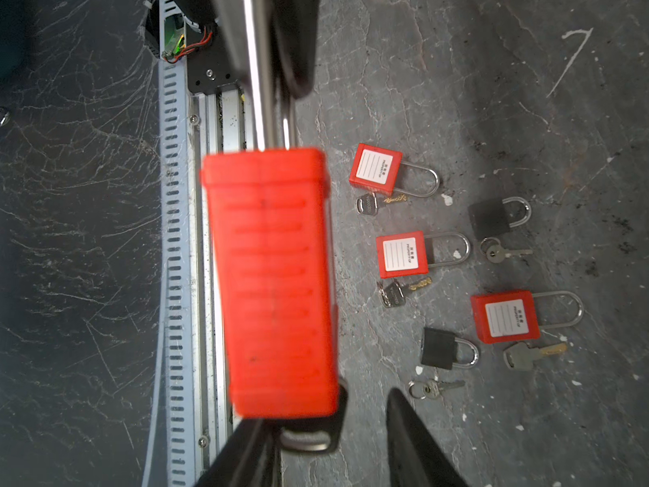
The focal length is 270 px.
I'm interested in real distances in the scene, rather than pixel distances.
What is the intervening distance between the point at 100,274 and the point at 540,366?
50.0cm

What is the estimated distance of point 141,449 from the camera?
12.98 inches

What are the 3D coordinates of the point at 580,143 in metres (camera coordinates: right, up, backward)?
(0.237, 0.087, -0.246)

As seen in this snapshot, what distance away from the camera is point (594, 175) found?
242 millimetres

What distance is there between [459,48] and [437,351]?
285 millimetres

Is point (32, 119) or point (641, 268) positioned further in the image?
point (32, 119)

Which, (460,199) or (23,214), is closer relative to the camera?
(460,199)

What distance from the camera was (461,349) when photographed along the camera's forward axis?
10.20 inches

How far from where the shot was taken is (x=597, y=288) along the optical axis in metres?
0.237

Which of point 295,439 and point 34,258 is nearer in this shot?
point 295,439

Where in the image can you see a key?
(309, 438)

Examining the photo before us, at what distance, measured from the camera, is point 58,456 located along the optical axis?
356 mm

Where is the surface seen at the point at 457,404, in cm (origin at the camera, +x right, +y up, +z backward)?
(12.7, -14.4, -25.7)

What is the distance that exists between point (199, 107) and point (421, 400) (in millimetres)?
396

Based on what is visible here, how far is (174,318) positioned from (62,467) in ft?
0.778

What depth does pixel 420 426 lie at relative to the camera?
71mm

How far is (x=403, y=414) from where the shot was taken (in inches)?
2.96

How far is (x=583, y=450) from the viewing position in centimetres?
23.2
